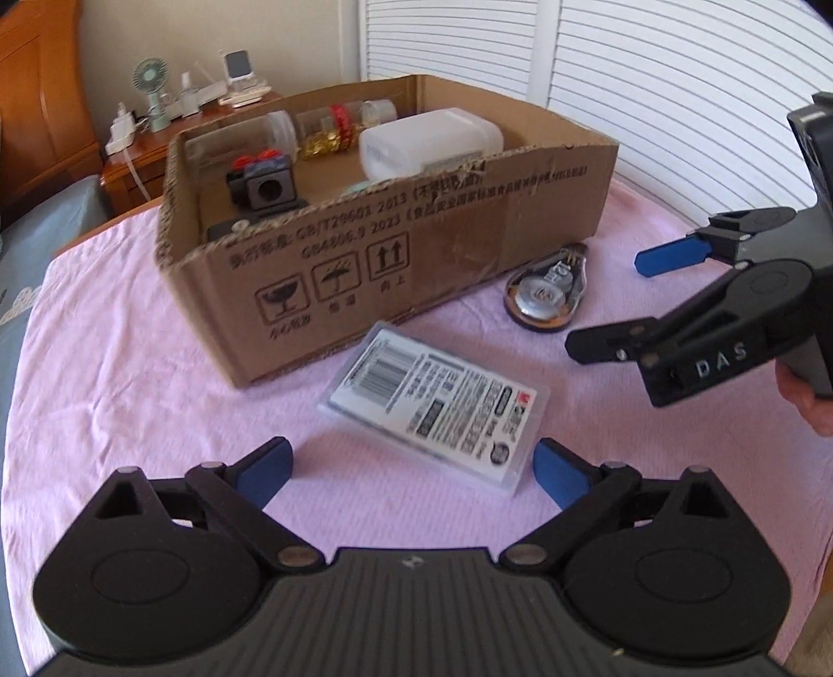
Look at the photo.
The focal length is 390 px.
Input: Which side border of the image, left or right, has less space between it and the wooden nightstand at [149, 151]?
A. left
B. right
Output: A. left
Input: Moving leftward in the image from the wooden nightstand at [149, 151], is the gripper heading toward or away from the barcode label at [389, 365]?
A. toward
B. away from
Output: B. away from
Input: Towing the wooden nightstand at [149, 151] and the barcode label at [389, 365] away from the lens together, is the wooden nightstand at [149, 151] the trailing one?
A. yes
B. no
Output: B. no
